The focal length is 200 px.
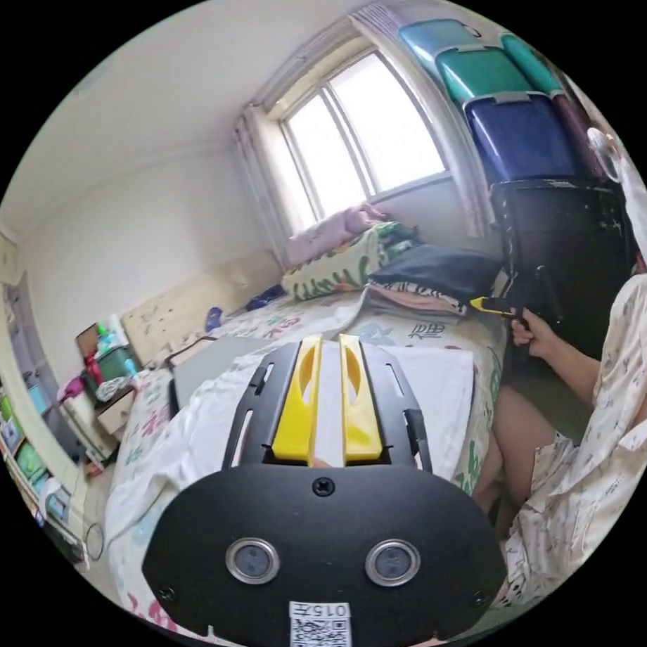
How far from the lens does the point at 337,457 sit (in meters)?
0.247

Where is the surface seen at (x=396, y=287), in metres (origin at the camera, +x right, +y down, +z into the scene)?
(0.264, -0.130, 0.682)

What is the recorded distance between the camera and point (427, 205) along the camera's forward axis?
118.2 cm

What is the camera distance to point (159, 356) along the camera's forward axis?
1495mm

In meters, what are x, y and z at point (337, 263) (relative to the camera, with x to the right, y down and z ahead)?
(0.085, -0.381, 1.218)

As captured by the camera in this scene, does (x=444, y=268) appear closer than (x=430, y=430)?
No

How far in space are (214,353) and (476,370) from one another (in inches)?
50.19

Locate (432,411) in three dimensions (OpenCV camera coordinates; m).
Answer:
(0.173, 0.139, 0.267)

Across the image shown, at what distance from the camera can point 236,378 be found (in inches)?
25.30

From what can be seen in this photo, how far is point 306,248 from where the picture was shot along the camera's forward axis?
1539mm

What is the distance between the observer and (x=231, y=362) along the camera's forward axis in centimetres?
84.0

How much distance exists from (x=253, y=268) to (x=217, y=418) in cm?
244.5

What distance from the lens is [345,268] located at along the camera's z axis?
1.171 m

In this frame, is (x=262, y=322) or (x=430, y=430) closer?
(x=430, y=430)

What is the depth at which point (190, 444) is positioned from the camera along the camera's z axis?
379 mm

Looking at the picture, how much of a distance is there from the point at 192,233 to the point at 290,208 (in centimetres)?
128.3

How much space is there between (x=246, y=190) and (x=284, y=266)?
1.304 m

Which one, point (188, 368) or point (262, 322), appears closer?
point (188, 368)

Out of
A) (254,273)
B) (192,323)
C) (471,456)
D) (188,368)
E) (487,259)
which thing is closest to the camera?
(471,456)

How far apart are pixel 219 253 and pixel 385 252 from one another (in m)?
2.163

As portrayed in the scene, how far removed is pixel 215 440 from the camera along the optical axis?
14.67 inches

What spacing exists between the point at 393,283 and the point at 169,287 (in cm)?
240.8

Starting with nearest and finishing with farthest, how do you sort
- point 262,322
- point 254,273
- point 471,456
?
point 471,456
point 262,322
point 254,273
